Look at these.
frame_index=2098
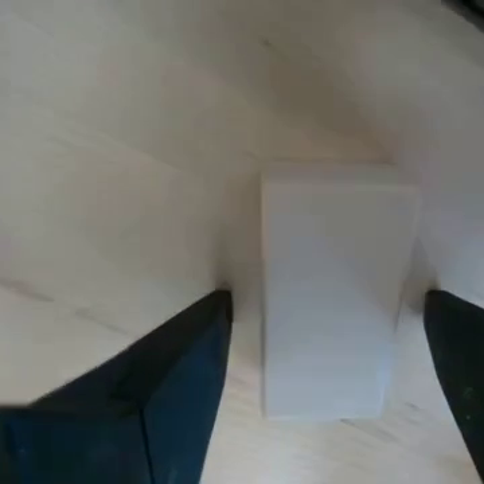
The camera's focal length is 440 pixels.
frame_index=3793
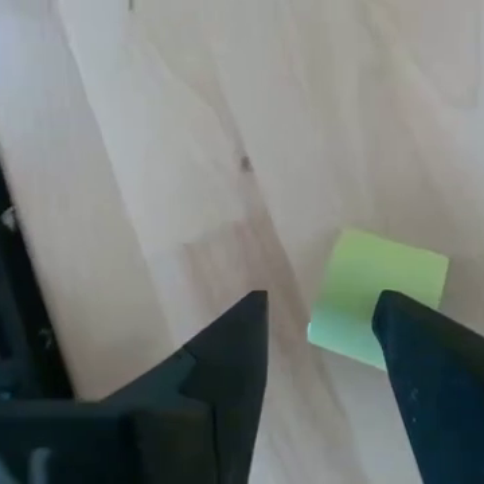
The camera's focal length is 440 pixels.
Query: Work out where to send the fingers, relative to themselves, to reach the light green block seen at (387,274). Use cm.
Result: 1.3 centimetres right, 1.2 centimetres up, 0.1 centimetres back
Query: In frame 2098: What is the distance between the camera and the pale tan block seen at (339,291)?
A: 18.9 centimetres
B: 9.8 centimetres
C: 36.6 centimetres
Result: B
